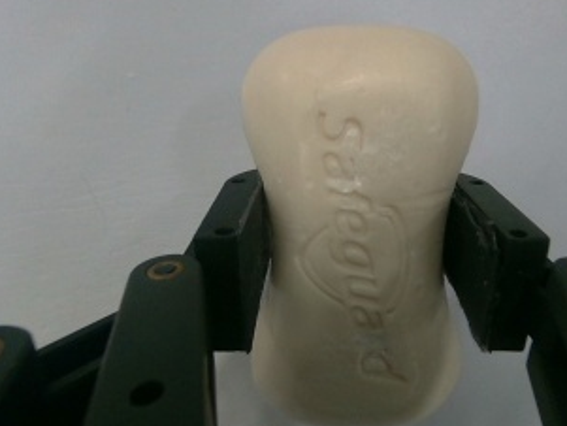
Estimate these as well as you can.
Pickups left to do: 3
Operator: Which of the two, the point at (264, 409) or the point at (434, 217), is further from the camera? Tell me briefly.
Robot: The point at (264, 409) is further away.
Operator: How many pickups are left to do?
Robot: There are 3 pickups left to do.
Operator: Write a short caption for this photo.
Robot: A robot gripper holds a cream bar of soap over a pale surface.
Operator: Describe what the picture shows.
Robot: A cream-coloured, narrow-waisted bar of soap with lettering pressed into it is held between two black gripper jaws against a plain, pale background.
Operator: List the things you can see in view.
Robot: Bar of soap, black gripper jaws, pale surface
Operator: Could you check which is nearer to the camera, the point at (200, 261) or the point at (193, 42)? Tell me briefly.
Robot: The nearer one is the point at (200, 261).
